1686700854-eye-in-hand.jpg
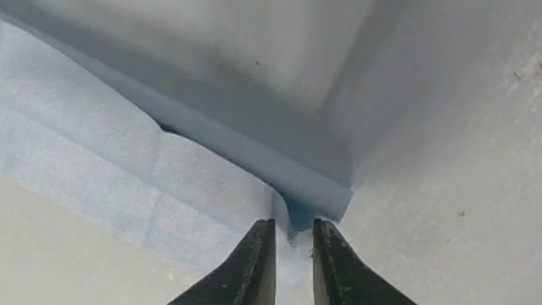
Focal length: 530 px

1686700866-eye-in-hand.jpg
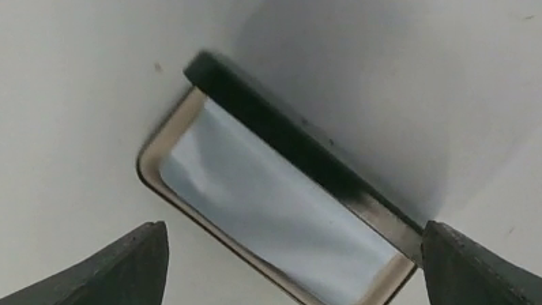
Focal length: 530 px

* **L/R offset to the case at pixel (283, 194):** left: 0.7 cm
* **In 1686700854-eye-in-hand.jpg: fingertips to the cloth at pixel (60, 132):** 8.2 cm
